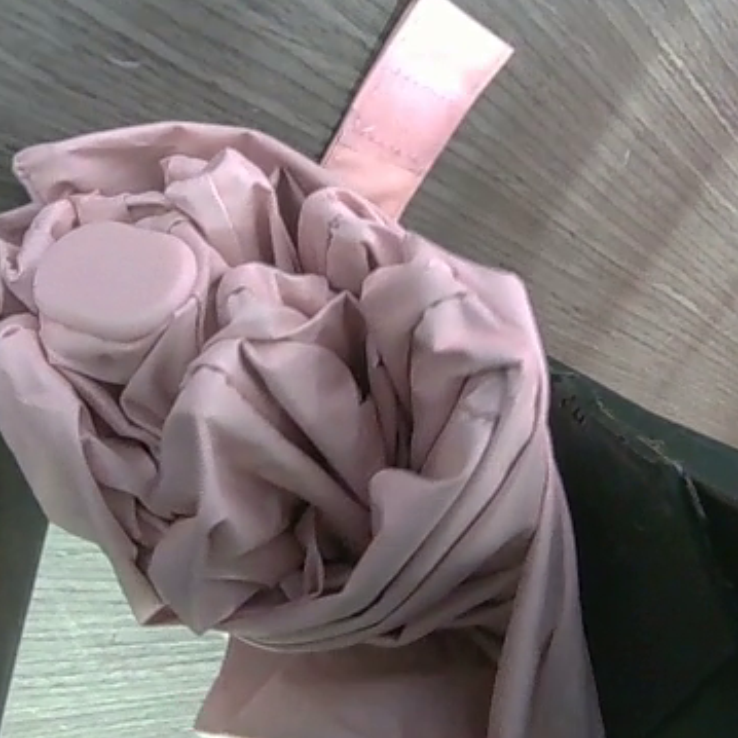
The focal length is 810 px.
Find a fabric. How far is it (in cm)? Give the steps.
Pixel: (245, 381)
Endpoints: (37, 493), (545, 415)
Apparent span = sqrt((545 - 37)^2 + (493 - 415)^2) = 514 px
True span: about 6.5 cm
Distance = focal length * true span / apparent span = 810 * 6.5 / 514 = 10.2 cm
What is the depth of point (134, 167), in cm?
12.3
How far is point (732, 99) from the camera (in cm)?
24.4
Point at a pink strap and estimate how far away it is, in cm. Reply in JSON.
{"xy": [440, 56], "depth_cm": 17.0}
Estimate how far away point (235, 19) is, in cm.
13.9
